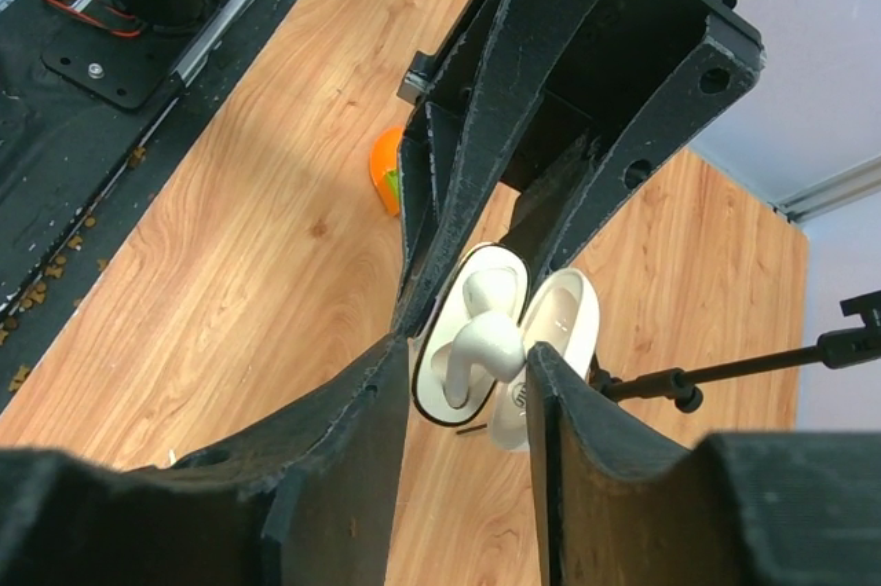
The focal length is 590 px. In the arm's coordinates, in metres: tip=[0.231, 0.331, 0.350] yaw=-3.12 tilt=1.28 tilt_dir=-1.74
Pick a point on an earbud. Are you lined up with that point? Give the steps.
Earbud: pixel (489, 340)
Where the gripper would land if lowered straight down: (457, 356)
Error right in the picture ≈ 0.005 m
Error up in the picture ≈ 0.003 m
Picture right, in the arm's axes = (cos(yaw), sin(yaw)) = (cos(-3.12), sin(-3.12)) = (-1.000, -0.022)
Picture up, in the arm's axes = (-sin(yaw), cos(yaw)) = (0.022, -1.000)
Move = error right * picture right + error up * picture up = 0.005 * (-1.000, -0.022) + 0.003 * (0.022, -1.000) = (-0.005, -0.003) m
Goal = tip + move = (0.231, 0.331) + (-0.005, -0.003) = (0.226, 0.328) m
Length of the move = sqrt((-0.005)^2 + (-0.003)^2) = 0.006 m
Lined up (within 0.02 m)? 0.006 < 0.02, so yes
